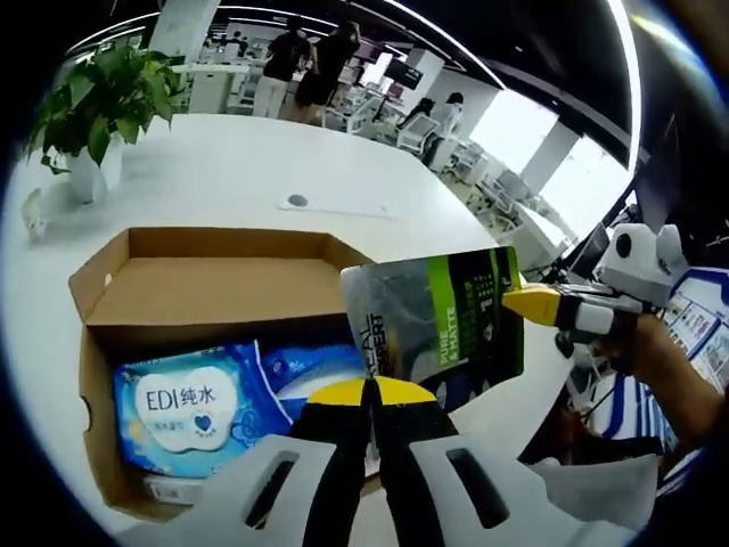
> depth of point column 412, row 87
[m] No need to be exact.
3.0m.
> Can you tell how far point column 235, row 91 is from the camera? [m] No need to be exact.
1.9m.
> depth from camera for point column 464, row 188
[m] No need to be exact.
4.0m.
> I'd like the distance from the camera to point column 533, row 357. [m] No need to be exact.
0.4m.
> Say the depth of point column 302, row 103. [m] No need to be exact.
2.2m.
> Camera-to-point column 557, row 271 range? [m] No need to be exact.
0.7m.
